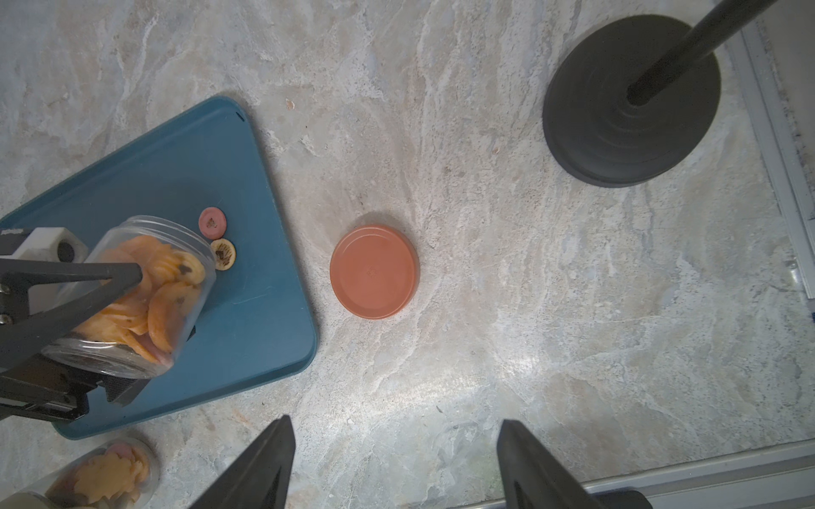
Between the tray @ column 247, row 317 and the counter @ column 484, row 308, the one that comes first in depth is the counter.
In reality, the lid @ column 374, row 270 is 0.084 metres wide.
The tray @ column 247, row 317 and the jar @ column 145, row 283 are 0.095 metres apart.
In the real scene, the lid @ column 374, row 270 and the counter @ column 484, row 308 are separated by 0.107 metres, point to point.
